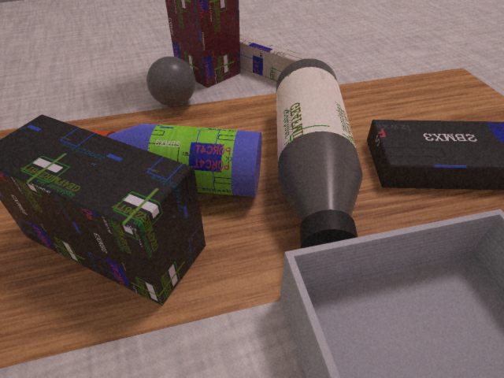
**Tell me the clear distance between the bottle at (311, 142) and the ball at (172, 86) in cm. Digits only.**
7.3

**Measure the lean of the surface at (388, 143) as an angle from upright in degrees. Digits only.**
90

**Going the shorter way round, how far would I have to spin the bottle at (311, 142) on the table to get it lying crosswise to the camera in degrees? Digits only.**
88

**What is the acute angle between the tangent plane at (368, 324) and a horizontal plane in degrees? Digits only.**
0

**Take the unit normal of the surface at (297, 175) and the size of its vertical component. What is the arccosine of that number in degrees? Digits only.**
52

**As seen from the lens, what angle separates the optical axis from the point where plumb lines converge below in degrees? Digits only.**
45

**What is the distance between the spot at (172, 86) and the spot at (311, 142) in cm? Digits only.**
15.0

